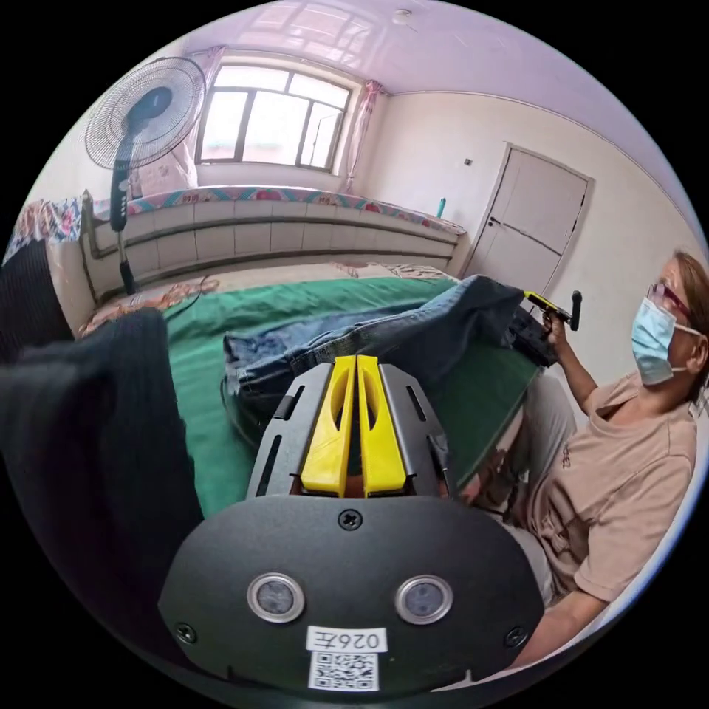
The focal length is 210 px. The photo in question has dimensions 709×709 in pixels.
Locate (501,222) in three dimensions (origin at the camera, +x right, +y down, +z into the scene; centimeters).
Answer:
(202.6, -193.4, 208.3)

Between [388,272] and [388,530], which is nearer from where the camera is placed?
[388,530]

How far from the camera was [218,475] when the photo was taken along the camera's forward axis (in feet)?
0.921

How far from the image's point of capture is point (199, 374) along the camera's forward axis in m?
0.415

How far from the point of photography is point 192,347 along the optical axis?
47.2 cm

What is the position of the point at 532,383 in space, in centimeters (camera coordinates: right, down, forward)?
(74.5, 9.3, 68.3)

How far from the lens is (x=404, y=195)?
9.558 feet

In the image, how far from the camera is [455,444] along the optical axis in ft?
1.392

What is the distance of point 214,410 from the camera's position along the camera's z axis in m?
0.366

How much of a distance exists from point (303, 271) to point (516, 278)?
292.1cm

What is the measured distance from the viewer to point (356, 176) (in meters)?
3.098

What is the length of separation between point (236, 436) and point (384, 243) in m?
2.149

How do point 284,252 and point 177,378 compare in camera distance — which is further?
point 284,252

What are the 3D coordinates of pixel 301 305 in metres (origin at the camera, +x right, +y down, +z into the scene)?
(-0.193, -0.200, 0.709)

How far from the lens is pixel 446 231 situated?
2376 mm

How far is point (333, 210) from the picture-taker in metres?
1.372

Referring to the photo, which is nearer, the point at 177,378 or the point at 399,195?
the point at 177,378

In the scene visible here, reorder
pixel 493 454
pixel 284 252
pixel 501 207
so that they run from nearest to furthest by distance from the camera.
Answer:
1. pixel 493 454
2. pixel 284 252
3. pixel 501 207

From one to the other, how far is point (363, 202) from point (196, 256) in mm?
1356

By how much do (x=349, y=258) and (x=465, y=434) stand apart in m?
1.806

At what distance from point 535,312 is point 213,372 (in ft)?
11.180

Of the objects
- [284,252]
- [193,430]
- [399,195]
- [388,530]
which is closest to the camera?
[388,530]

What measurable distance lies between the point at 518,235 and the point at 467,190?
1.007 m
